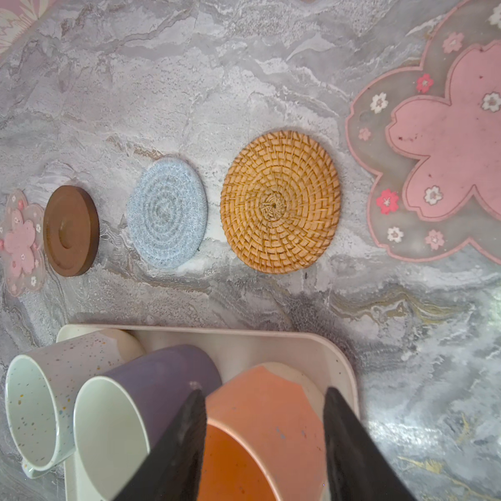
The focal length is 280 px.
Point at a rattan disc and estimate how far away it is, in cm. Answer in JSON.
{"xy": [280, 192], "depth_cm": 22.6}
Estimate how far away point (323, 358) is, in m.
0.209
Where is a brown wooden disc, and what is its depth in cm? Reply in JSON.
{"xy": [72, 216], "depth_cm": 35.7}
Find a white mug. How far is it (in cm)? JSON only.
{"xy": [47, 374], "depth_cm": 22.1}
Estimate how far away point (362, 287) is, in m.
0.201
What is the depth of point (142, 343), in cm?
30.4
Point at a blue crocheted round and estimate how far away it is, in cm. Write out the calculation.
Location: (166, 207)
Endpoints: (145, 260), (191, 168)
Apparent span = √((191 - 145)² + (260 - 168)²) = 103 px
True span ≈ 10.5 cm
Depth = focal length × true span / apparent span = 280 × 10.5 / 103 = 28.5 cm
